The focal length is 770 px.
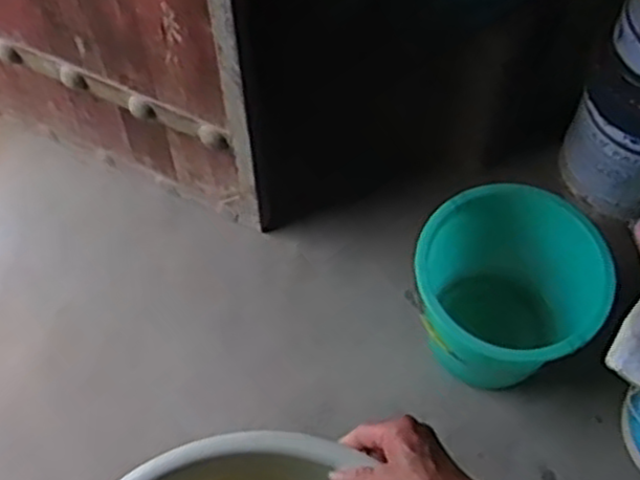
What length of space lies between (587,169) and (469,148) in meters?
0.22

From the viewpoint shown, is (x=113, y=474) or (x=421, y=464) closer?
(x=421, y=464)

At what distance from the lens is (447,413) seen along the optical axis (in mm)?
1369

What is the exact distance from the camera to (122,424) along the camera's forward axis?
4.480 ft

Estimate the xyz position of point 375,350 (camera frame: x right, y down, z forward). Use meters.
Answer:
(0.104, 0.207, 1.440)

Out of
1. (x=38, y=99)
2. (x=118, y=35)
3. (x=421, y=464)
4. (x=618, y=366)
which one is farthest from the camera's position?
(x=38, y=99)

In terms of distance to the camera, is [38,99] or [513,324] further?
[38,99]

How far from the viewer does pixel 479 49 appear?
4.532 ft

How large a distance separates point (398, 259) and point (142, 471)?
0.98 m

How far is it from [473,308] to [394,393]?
21.1cm

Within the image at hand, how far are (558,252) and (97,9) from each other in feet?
2.72

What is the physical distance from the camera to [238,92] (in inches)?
47.19

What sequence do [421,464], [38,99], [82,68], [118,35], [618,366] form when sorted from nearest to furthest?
[421,464], [618,366], [118,35], [82,68], [38,99]

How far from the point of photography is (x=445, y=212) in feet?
4.11

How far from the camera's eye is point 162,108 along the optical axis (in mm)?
1346

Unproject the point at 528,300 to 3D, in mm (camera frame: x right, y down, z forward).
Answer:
(374, 108, 1384)

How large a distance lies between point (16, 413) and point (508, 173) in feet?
3.36

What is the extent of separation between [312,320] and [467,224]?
1.231 ft

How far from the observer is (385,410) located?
137.0 centimetres

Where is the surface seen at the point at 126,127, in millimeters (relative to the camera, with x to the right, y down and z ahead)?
(-371, -215, 1474)

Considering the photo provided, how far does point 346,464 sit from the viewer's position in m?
0.59

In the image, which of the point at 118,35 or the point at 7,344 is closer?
the point at 118,35

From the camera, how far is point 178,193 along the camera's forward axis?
1.58 m
